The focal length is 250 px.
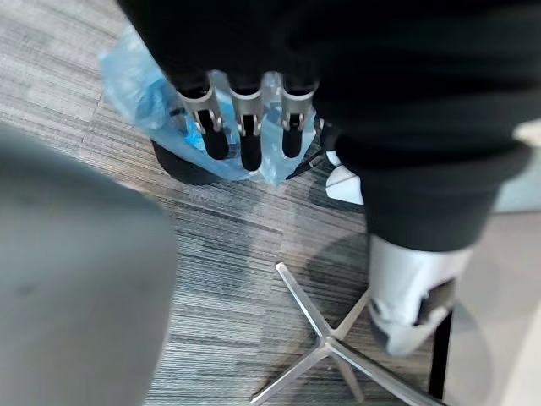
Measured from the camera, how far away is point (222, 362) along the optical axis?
57.7 centimetres

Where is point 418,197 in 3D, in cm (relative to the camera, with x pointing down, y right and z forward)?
(-0.2, 2.8, 5.1)

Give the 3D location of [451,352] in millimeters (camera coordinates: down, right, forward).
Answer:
(449, 543, 801)

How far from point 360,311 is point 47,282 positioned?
28.10 inches

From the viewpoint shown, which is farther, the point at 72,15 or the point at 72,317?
the point at 72,15

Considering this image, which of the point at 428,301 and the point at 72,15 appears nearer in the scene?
the point at 428,301

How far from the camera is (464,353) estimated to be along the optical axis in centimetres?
76.9

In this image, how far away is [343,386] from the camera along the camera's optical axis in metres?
0.69

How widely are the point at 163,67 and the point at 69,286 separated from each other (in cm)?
11.3

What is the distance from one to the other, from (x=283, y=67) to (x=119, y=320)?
158mm

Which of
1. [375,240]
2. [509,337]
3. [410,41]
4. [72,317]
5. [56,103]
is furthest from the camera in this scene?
[509,337]

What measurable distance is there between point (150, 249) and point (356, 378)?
751mm

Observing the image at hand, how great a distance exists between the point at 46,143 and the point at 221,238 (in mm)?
374

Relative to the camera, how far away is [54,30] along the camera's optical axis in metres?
0.49

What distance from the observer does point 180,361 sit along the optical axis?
1.773 feet

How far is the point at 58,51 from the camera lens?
0.49m

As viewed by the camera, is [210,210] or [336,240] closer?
[210,210]

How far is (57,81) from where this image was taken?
18.95 inches

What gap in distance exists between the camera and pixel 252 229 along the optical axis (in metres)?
0.62

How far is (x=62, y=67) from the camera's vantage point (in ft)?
1.60

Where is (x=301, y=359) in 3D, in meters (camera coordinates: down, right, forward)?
(0.365, 0.054, 0.619)

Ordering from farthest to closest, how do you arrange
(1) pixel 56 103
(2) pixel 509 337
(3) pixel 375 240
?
(2) pixel 509 337 > (1) pixel 56 103 > (3) pixel 375 240

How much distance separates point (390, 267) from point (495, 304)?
0.93 metres
